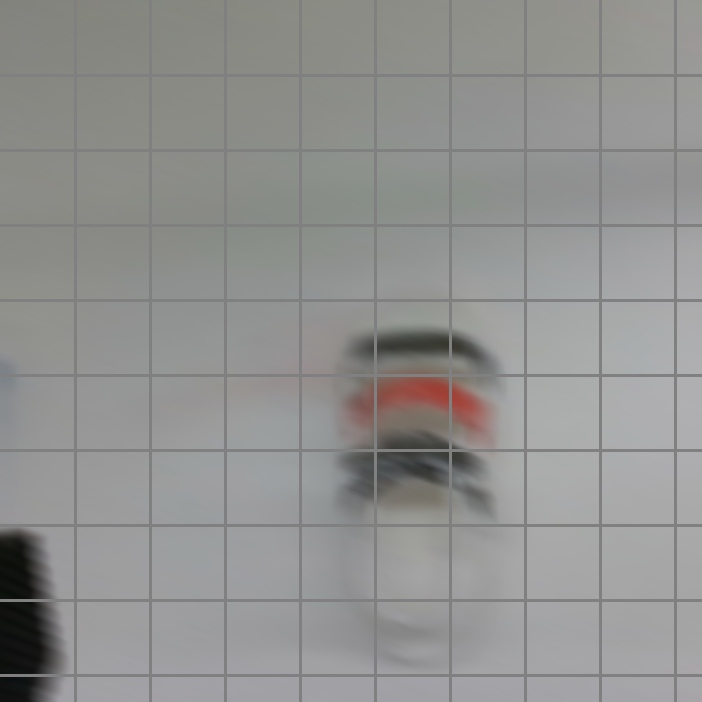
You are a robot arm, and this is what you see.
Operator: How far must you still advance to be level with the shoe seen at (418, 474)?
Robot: 15.4 cm
